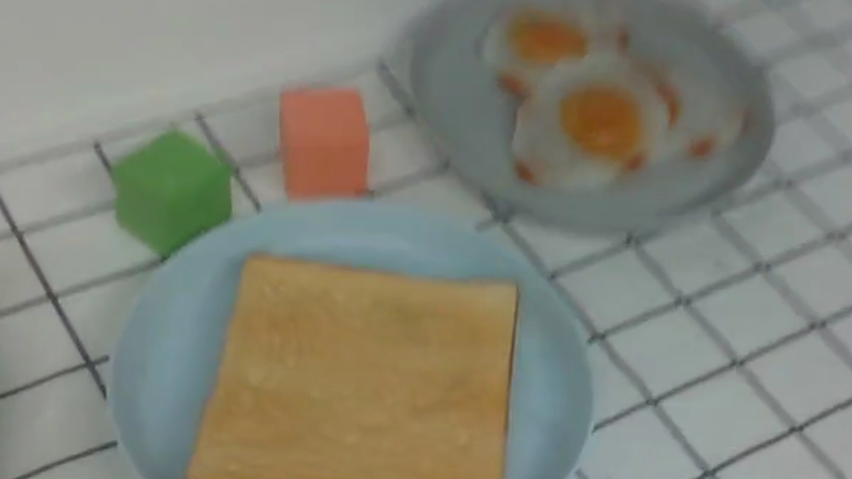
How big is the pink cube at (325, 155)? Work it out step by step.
Physical span ~ 5.0 cm
Edge pixels: (322, 90), (327, 197)
Span in the image = sqrt((327 - 322)**2 + (197 - 90)**2) = 107 px
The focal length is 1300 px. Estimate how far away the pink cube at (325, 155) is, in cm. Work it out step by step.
Depth = focal length * physical span / span in the image = 1300 * 5.0 / 107 = 60.7 cm
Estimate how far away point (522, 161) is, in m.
0.648
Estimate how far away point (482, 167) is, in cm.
64.1
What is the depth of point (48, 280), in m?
0.539
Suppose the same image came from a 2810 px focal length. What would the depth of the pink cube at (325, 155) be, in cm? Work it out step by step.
Depth = focal length * physical span / span in the image = 2810 * 5.0 / 107 = 131.3 cm
